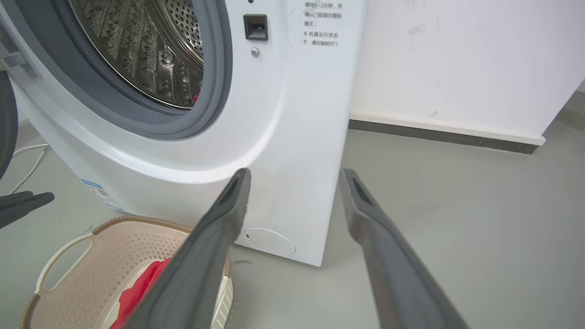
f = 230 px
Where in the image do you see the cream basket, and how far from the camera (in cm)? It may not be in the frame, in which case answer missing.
(82, 269), 40.3 cm

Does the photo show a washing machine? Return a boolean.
true

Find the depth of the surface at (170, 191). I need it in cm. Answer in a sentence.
The distance between the lens and the surface at (170, 191) is 43.7 cm.

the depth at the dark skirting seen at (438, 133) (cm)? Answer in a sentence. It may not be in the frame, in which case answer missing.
The depth of the dark skirting seen at (438, 133) is 81.9 cm.

